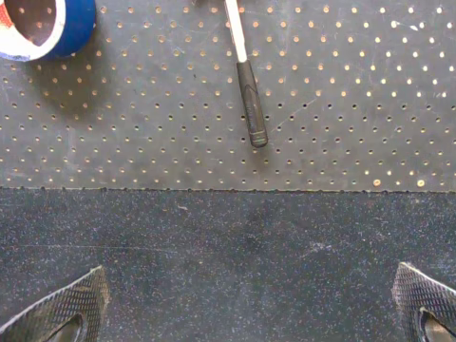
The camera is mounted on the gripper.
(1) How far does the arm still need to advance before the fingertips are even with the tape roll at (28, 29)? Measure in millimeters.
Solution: 247 mm.
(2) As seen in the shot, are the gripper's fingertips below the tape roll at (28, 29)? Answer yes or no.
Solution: Yes.
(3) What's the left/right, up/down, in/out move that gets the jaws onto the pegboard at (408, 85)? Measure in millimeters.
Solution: Right 151 mm, then up 6 mm, then forward 241 mm.
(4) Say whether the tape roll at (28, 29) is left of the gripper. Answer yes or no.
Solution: Yes.
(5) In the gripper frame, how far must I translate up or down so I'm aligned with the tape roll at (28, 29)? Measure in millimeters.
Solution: Up 55 mm.
